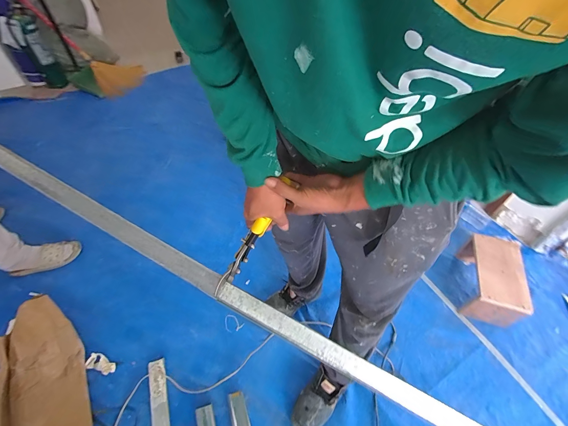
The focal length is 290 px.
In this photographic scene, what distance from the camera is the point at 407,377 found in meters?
1.026

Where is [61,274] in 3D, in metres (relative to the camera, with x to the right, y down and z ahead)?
(-0.938, 0.260, 1.241)

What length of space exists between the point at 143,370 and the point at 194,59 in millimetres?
1060

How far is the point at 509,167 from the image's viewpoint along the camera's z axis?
29.9 cm

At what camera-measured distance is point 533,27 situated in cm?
14.7

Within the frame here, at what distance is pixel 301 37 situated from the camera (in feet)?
0.739

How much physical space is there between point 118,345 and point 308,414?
2.326 ft

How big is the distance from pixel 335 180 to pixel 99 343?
1.084m

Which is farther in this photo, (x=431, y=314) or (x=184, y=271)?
(x=431, y=314)

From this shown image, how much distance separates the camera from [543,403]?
99.5cm

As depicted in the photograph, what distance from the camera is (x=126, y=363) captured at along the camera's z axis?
1033mm

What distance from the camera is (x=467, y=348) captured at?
3.612 ft

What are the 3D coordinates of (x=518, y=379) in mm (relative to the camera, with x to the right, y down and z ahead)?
(829, 588, 1041)

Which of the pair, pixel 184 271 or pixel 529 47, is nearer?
pixel 529 47

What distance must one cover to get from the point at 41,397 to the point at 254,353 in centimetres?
66.0

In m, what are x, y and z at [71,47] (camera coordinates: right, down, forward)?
(-1.538, -1.197, 2.134)

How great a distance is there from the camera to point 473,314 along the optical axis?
115.1 cm

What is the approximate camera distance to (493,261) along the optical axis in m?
1.155

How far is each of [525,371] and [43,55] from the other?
10.221 feet

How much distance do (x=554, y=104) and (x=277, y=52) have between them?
216 millimetres

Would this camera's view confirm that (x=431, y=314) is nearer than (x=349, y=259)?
No

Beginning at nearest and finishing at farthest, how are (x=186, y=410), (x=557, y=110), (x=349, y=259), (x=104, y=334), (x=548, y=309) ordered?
1. (x=557, y=110)
2. (x=349, y=259)
3. (x=186, y=410)
4. (x=104, y=334)
5. (x=548, y=309)

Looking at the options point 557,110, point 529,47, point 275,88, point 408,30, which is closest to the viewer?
point 529,47
